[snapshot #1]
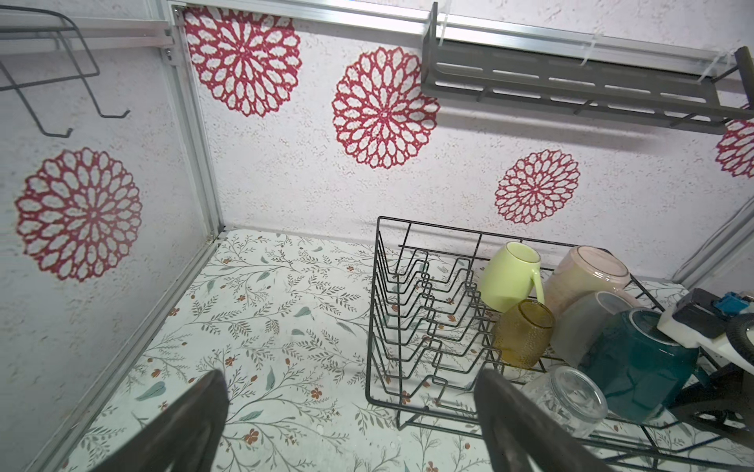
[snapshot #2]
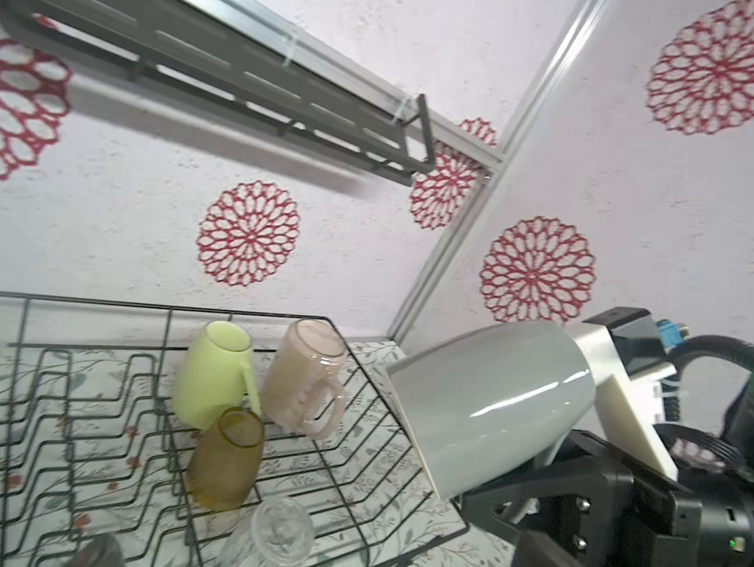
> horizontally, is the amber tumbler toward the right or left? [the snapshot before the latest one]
right
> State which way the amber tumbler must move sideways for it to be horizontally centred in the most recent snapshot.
right
